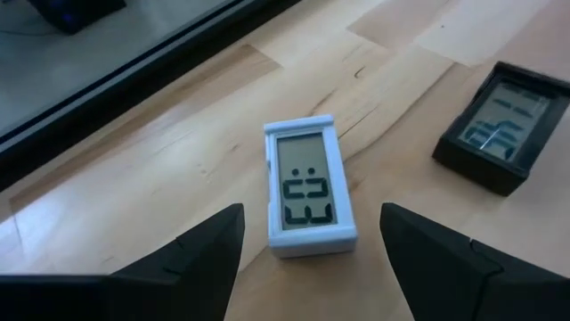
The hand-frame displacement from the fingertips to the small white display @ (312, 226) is 0 cm left, 1 cm down and 0 cm forward.
